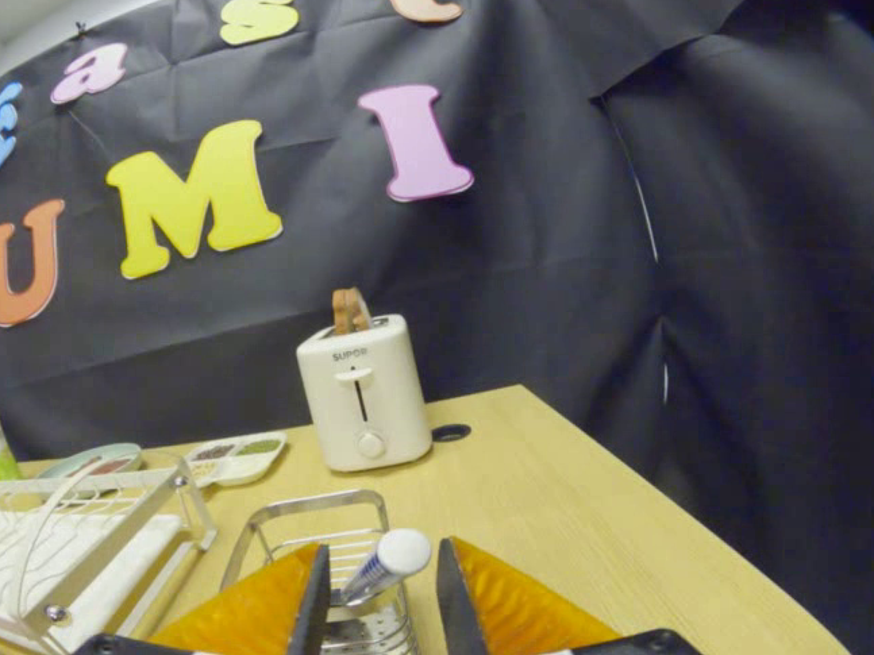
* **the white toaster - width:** 11.4 cm
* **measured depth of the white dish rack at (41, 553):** 29.1 cm
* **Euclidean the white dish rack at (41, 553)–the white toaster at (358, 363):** 40.5 cm
